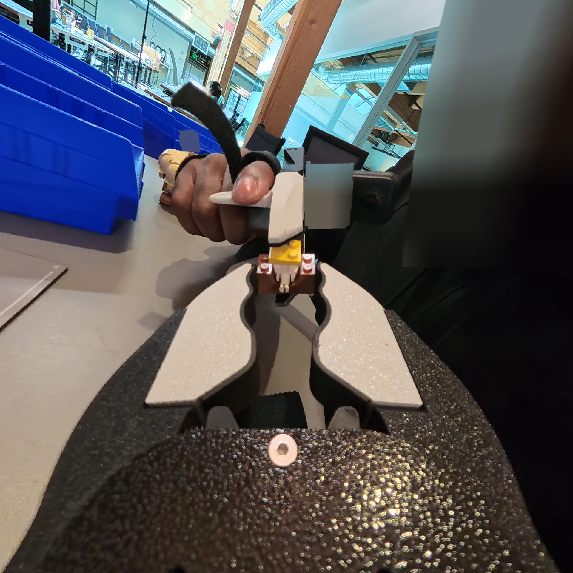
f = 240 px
Please report the distance between the lens and pixel (345, 402).
Answer: 0.066 m
Please report the distance between the lens and pixel (549, 286).
Answer: 0.183 m
Please report the distance between the lens and pixel (192, 43).
Answer: 4.973 m
